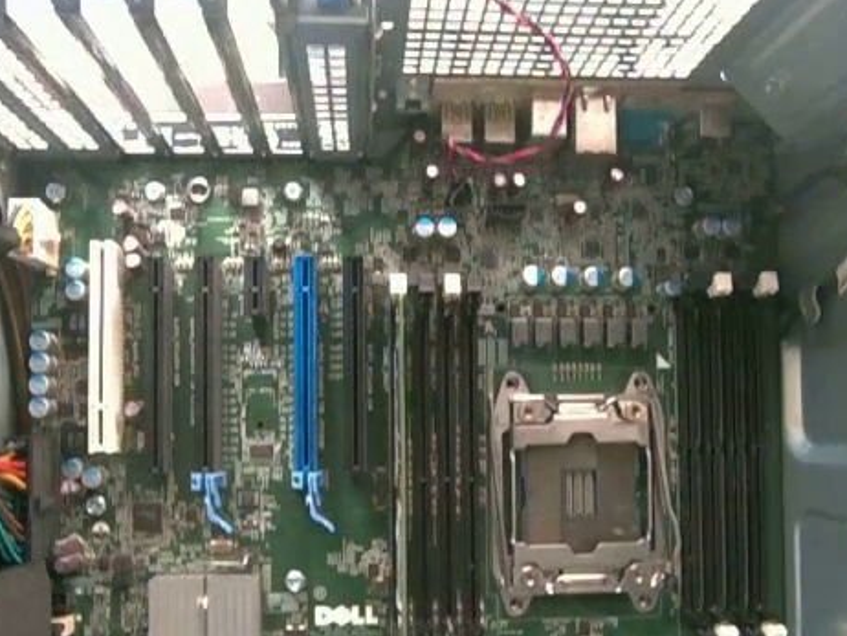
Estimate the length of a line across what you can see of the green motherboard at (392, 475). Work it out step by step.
Actual size: about 26.1 cm
Edge pixels: (64, 493), (679, 460)
Size in pixels = sqrt((679 - 64)^2 + (493 - 460)^2) = 616 px
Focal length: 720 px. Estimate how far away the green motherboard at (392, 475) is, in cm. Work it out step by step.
Distance = focal length * actual size / size in pixels = 720 * 26.1 / 616 = 30.5 cm
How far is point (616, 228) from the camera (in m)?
0.318
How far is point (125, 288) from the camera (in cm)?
30.6
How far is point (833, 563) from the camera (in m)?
0.287
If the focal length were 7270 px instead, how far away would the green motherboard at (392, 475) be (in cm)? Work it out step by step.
Distance = focal length * actual size / size in pixels = 7270 * 26.1 / 616 = 308.0 cm
